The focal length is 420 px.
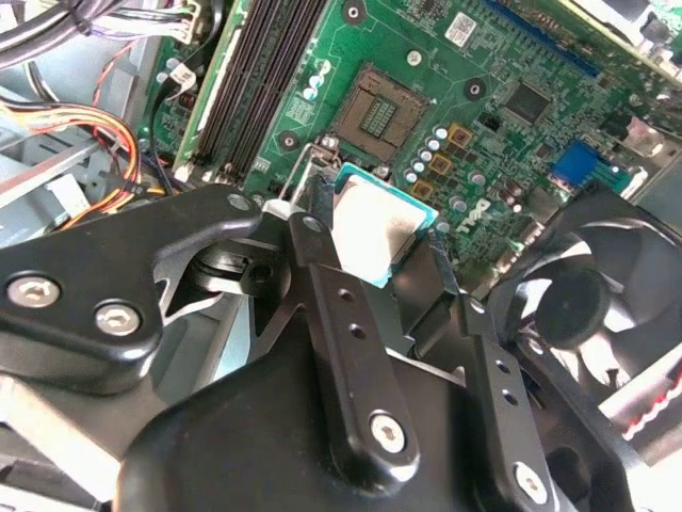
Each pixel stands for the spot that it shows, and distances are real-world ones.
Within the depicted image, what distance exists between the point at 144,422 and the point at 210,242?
42 mm

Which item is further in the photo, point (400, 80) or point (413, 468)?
point (400, 80)

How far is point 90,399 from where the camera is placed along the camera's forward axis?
0.06 m

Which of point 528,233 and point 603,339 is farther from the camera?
point 528,233

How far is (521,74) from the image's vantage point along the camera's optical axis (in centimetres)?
22.2

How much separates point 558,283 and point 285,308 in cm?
14.4

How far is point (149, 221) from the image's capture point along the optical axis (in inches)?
3.37

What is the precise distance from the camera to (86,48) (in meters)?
0.23

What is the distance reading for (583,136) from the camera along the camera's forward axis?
237mm

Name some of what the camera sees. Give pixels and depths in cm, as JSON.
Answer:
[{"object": "socket", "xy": [380, 106], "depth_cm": 23.2}, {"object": "cpu", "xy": [383, 228], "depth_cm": 14.9}]

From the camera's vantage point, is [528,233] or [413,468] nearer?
[413,468]

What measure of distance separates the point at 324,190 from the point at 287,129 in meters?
0.12

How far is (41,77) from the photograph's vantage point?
0.709ft

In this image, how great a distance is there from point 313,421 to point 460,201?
211 millimetres

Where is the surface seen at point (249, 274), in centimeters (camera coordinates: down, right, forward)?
(0.5, -2.3, 10.9)

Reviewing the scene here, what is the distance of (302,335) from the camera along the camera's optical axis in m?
0.08

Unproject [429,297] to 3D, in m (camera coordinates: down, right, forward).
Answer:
(0.013, 0.028, 0.130)

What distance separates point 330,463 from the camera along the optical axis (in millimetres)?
62
